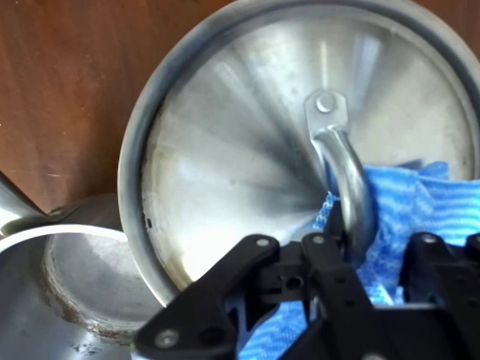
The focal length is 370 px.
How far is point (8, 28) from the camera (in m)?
0.24
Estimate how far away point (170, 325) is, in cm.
8.7
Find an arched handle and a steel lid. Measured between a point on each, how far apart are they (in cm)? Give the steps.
Arched handle: at (355, 200), depth: about 14.2 cm
Steel lid: at (222, 164), depth: about 17.9 cm
Difference in the image plane: about 6.0 cm
Depth difference = 17.9 - 14.2 = 3.7 cm
Distance = sqrt(difference in the image plane^2 + depth difference^2) = sqrt(6.0^2 + 3.7^2) = 7.0 cm
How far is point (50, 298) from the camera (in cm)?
27.7
